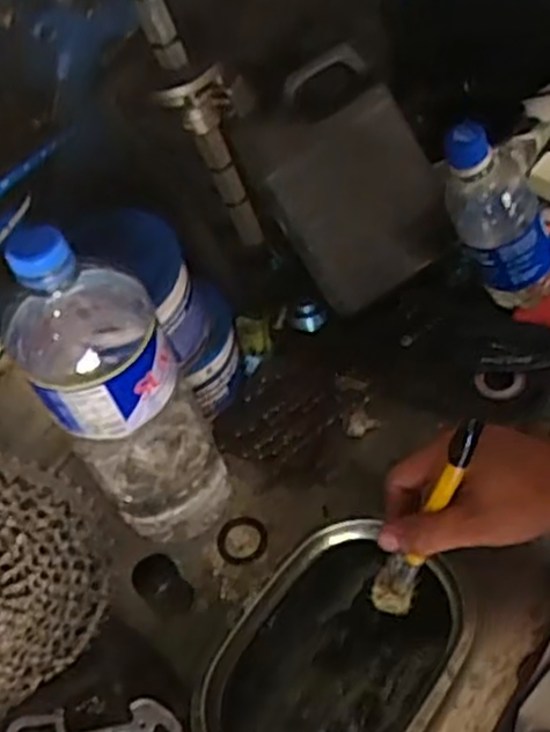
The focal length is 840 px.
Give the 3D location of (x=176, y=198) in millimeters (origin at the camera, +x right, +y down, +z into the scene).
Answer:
(-76, -131, 668)

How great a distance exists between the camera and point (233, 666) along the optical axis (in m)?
0.608

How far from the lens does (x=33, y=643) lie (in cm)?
60.4

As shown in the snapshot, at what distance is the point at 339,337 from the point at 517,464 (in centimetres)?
24.8

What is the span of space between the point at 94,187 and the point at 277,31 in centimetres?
23.1

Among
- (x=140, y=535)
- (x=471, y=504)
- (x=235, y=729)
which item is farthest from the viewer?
(x=140, y=535)

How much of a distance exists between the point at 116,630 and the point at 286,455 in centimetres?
19.3

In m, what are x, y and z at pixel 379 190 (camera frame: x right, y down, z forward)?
(0.084, -0.140, 0.670)

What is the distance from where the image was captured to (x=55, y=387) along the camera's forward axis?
1.622ft

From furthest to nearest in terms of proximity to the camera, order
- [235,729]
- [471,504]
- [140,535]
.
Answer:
[140,535] > [235,729] > [471,504]

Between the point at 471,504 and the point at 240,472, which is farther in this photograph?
the point at 240,472

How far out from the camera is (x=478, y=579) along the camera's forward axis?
0.624 m

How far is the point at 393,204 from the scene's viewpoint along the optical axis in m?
0.677

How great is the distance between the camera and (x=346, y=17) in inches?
30.73

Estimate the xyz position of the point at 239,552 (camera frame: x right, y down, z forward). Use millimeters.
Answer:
(-28, 149, 671)

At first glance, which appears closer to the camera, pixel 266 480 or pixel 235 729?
pixel 235 729

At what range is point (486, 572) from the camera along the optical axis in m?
0.626

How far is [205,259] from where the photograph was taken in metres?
0.715

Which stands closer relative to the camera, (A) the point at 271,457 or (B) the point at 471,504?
(B) the point at 471,504

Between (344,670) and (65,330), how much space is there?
312mm

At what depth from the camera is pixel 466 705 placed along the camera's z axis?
1.874 ft

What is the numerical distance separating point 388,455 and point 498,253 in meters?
0.194

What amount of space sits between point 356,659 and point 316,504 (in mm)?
136
